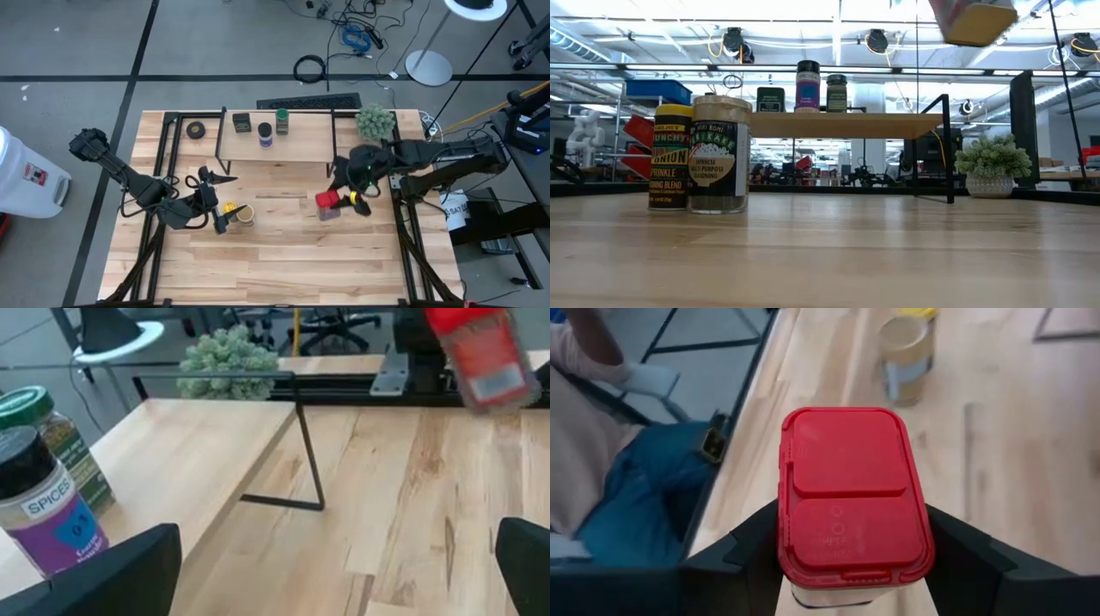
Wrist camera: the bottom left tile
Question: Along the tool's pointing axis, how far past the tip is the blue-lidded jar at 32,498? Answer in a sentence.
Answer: For the fingertips to be even with the blue-lidded jar at 32,498, the arm must advance 13.3 cm.

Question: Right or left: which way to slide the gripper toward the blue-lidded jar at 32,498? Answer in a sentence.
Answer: In the photo, the blue-lidded jar at 32,498 is found to the left of the gripper.

